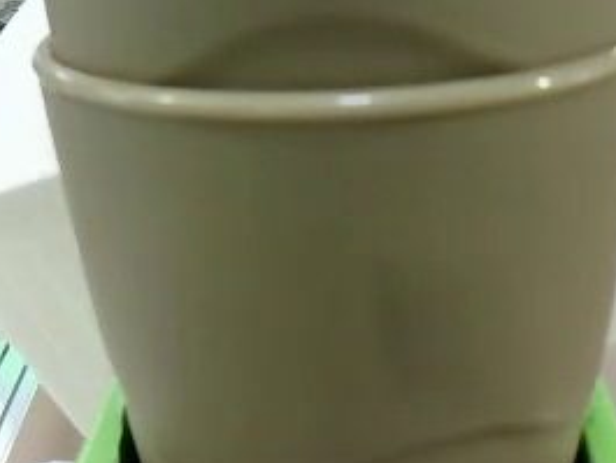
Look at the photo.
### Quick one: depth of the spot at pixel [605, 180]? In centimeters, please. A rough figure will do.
About 8 cm.

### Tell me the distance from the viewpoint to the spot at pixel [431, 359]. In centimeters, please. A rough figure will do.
About 8 cm.

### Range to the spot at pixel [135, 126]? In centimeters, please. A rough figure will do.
I'd estimate 7 cm.

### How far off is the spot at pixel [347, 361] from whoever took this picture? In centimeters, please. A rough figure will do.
I'd estimate 8 cm.

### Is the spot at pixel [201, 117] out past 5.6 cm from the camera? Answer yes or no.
Yes.

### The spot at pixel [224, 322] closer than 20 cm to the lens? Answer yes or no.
Yes.

